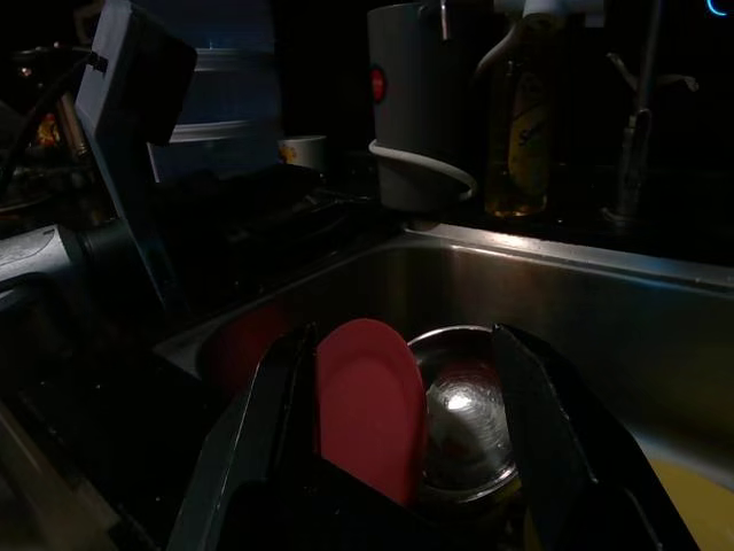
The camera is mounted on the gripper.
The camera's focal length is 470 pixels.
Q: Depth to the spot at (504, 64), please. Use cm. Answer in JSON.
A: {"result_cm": 47.7}
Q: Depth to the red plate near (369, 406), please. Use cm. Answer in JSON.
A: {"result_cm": 38.7}
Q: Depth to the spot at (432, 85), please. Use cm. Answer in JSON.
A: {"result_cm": 51.8}
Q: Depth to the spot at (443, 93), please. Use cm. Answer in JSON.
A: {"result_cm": 52.4}
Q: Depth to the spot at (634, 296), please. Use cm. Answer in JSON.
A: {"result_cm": 43.3}
